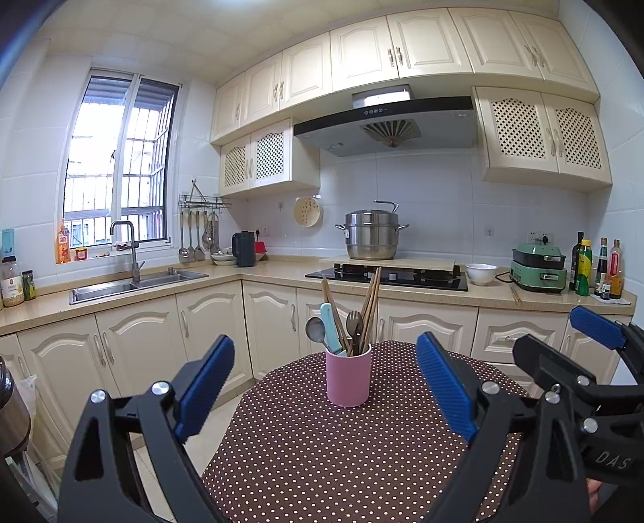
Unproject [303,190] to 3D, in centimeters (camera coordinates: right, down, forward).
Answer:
(-14.8, -58.3, 174.7)

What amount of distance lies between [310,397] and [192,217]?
5.375 feet

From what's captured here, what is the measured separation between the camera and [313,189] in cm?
171.8

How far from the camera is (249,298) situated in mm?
1373

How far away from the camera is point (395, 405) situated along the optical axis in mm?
395

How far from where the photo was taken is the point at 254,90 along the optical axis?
4.434ft

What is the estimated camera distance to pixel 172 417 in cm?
6.3

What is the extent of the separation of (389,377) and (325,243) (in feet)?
4.372

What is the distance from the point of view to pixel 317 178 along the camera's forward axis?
1.657 metres

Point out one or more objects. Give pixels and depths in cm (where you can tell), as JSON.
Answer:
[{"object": "pink cup", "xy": [348, 378], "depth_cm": 39.6}, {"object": "brown polka-dot cloth", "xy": [322, 451], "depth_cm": 29.5}, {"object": "green cooker", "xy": [539, 268]}, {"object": "steel pot", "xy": [372, 235], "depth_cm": 118.7}, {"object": "black hob", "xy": [387, 278]}, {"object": "fork", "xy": [354, 324], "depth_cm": 46.1}]

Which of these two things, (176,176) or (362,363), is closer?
(362,363)

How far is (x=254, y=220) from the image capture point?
2060 mm

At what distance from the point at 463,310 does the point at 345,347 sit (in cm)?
59.4

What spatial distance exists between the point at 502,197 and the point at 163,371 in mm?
2010

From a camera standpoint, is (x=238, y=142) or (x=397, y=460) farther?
(x=238, y=142)

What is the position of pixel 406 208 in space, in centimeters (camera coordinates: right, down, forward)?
(50.1, -37.3, 142.4)

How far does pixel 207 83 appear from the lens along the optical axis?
1.473m

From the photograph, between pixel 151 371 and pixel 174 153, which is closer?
pixel 151 371
